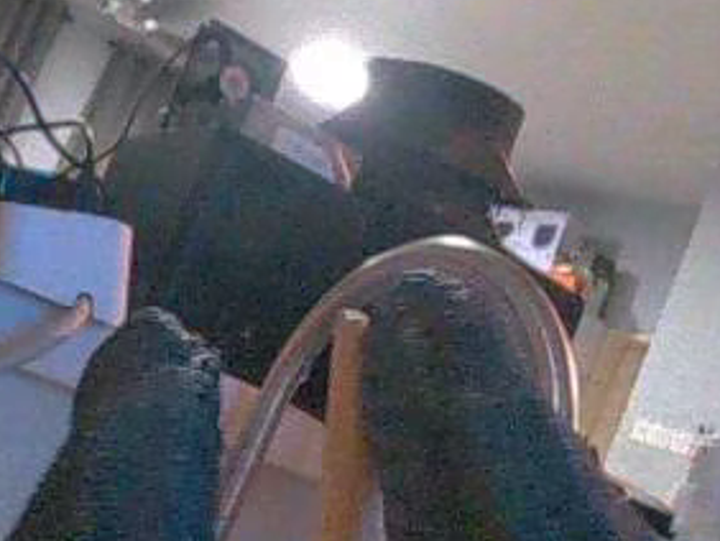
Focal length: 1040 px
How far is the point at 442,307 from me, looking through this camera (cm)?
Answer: 9.5
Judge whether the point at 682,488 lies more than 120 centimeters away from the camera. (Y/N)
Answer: N.
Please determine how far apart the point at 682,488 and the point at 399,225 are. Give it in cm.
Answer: 25.8
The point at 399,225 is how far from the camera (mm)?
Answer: 763
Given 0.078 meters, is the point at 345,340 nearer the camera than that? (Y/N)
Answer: N.
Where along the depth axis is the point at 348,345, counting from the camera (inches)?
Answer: 4.0
